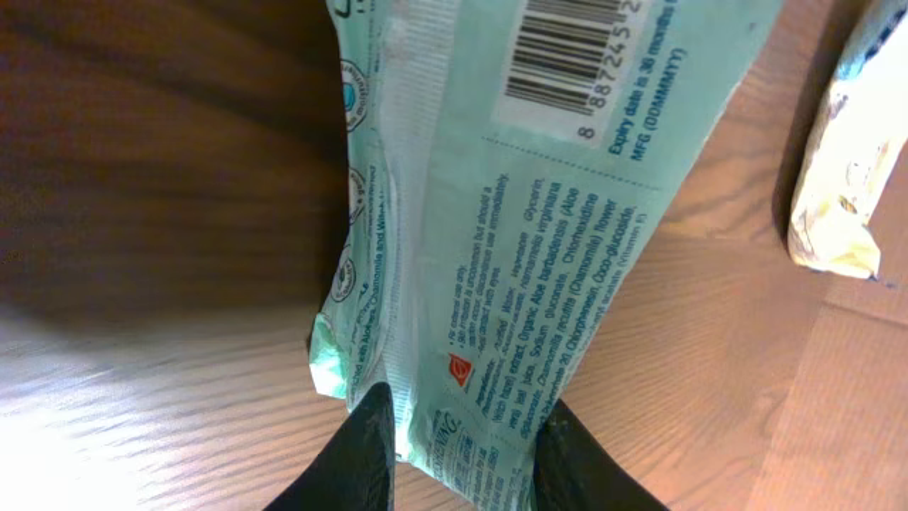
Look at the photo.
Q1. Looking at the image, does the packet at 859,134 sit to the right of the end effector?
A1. Yes.

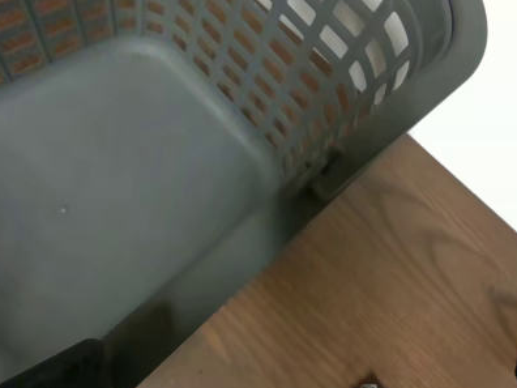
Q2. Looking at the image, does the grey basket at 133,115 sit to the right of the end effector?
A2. No.

